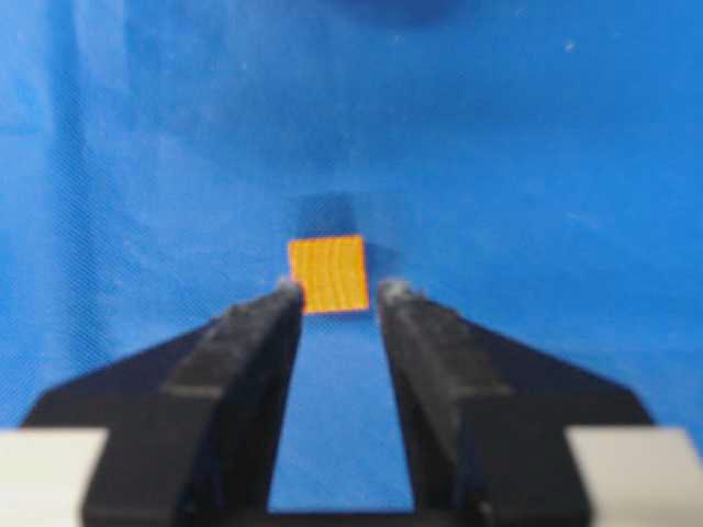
**Report the depth value at the block seen at (327, 273).**
about 23.8 centimeters

**Give me the depth of the blue cloth seen at (527, 187).**
about 26.4 centimeters

**What's the distance from my viewpoint to the spot at pixel (176, 92)?**
about 26.3 centimeters

**Based on this photo, what's the distance between the blue cloth seen at (527, 187) and the block seen at (327, 273)?**
about 8.4 centimeters

